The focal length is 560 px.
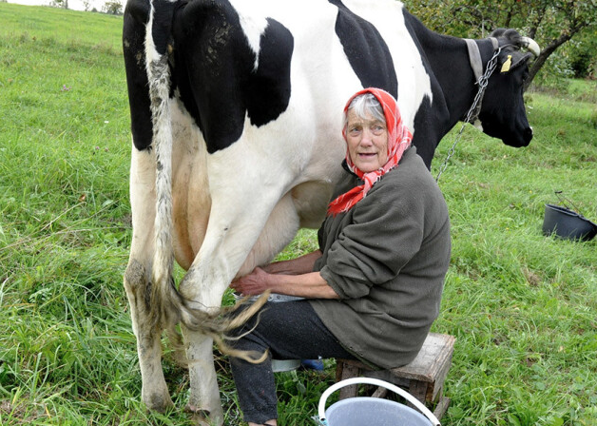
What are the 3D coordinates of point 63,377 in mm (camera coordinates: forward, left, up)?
(2555, 1064, -741)

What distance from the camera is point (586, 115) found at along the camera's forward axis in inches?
488

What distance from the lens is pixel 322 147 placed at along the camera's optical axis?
7.84 ft

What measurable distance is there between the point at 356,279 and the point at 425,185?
442mm

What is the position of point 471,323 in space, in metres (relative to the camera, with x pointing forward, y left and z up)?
(3.58, -1.09, -0.70)

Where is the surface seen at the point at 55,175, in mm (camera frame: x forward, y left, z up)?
(4168, 1796, 278)

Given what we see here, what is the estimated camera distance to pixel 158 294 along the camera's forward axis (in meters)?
2.15

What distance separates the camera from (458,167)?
7.46 m

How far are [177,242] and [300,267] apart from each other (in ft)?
2.05

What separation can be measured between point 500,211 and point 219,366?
381 centimetres

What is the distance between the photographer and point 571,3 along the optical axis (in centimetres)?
942

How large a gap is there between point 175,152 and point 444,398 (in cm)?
173

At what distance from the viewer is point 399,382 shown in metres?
2.52

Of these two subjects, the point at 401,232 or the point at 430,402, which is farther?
the point at 430,402

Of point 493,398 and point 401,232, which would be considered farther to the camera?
point 493,398

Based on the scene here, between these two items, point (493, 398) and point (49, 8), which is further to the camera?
point (49, 8)

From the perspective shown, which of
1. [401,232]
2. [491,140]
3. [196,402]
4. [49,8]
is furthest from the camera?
[49,8]

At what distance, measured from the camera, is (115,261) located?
3292mm

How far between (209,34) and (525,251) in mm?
3523

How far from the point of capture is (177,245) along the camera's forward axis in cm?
249

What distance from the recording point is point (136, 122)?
2.25m

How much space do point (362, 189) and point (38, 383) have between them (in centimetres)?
167

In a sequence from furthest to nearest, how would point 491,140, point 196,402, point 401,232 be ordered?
point 491,140 > point 196,402 > point 401,232
